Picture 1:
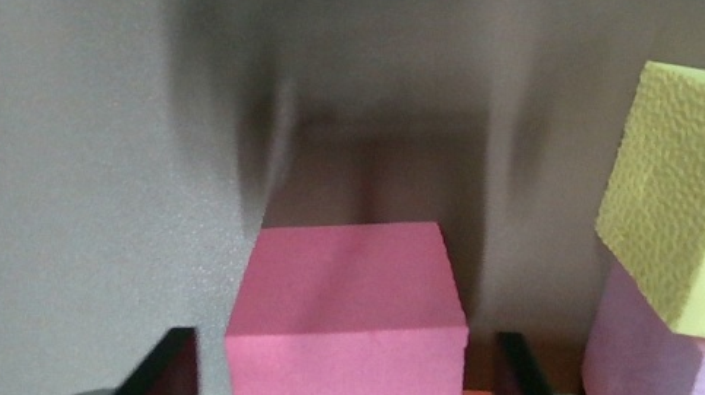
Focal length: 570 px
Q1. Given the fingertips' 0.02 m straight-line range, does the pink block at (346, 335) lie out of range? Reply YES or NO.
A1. YES.

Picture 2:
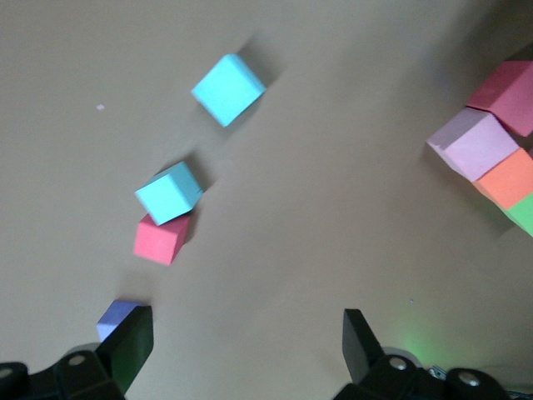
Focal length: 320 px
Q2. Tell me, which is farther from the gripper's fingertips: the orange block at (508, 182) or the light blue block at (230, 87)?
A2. orange block

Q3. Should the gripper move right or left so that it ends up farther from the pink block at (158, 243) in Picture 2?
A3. right

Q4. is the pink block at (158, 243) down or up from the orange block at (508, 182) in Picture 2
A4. down

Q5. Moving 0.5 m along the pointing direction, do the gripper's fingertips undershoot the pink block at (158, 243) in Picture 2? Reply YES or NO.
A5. NO.

